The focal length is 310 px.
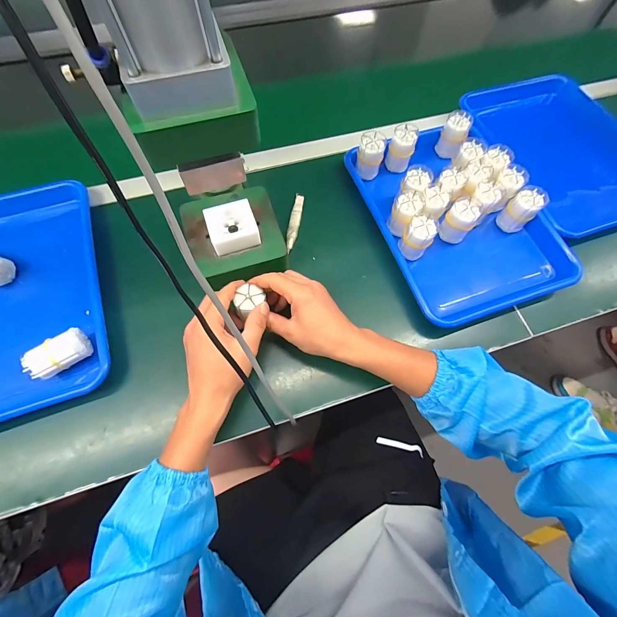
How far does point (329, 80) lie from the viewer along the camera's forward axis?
158.4 cm

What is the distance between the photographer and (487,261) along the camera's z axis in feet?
1.595

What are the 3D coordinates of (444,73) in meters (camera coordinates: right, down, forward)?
(0.581, -1.006, 1.325)

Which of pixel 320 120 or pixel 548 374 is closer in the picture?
pixel 548 374

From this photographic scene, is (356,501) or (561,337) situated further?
(561,337)

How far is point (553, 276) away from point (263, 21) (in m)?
1.499

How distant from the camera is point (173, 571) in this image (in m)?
0.290

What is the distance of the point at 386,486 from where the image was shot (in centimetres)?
49.3

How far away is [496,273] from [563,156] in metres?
0.390

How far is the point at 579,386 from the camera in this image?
1.096 meters

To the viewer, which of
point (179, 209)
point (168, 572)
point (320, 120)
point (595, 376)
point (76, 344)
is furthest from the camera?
point (320, 120)

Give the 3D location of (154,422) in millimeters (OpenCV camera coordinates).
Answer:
(-185, 137, 371)

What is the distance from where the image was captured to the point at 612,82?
2.715ft

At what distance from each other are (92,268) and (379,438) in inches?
19.06

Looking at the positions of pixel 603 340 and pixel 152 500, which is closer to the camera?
pixel 152 500

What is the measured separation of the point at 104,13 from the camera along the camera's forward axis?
0.581 feet

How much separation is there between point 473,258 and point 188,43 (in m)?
0.454

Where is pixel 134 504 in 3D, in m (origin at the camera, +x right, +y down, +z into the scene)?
(-0.160, 0.181, 0.285)

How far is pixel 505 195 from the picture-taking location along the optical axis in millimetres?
445

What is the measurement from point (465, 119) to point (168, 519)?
654 mm

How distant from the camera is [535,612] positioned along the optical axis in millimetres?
229

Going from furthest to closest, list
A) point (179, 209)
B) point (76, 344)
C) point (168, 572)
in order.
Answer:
point (179, 209)
point (76, 344)
point (168, 572)

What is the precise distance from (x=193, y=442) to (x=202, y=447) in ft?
0.049
